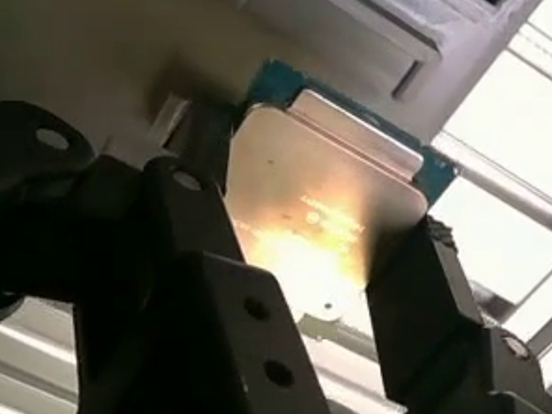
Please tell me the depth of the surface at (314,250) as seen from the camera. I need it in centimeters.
14.9 cm
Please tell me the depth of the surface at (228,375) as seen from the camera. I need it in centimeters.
7.5 cm
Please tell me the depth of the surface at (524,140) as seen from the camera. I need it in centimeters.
22.9 cm
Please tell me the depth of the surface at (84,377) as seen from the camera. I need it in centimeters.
9.9 cm
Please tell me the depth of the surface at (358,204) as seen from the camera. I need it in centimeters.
14.4 cm
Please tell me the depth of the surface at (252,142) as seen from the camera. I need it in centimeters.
13.7 cm
